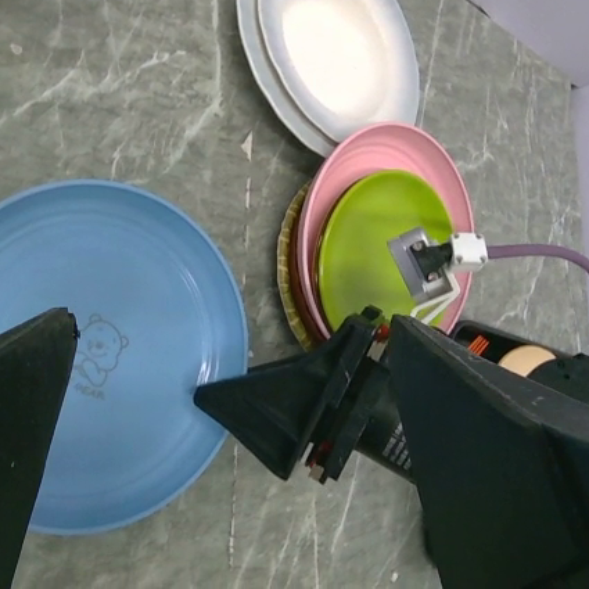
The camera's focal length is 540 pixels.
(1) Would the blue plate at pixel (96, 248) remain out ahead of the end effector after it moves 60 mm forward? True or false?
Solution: True
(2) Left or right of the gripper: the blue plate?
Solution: left
